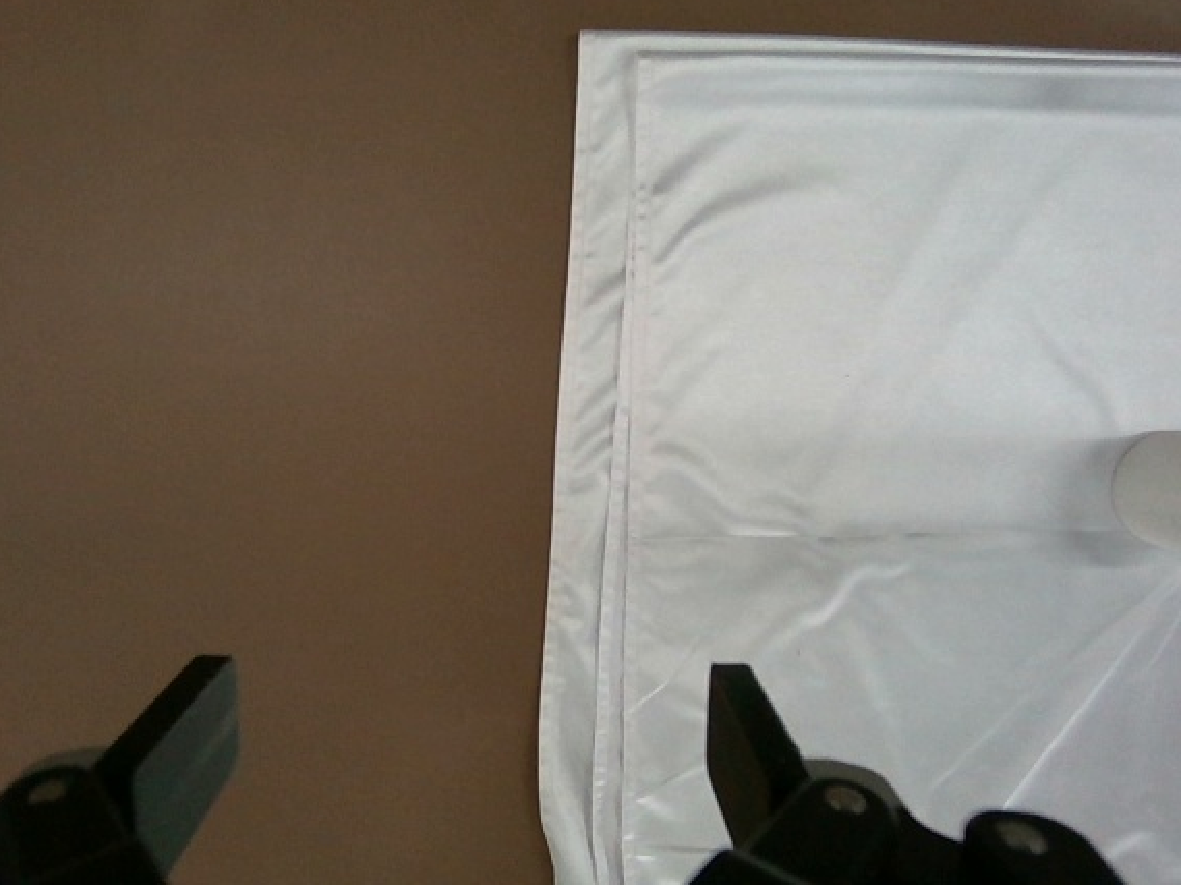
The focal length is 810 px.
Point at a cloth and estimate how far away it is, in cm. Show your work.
Position in the image: (875, 305)
Edges: (558, 459), (1115, 459)
Size in the image = 1115 - 558 = 557 px
Real size ≈ 42.0 cm
Distance from the camera = focal length * real size / size in the image = 810 * 42.0 / 557 = 61.1 cm
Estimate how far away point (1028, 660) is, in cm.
60.9
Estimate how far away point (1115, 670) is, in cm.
60.9
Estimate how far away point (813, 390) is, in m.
0.60
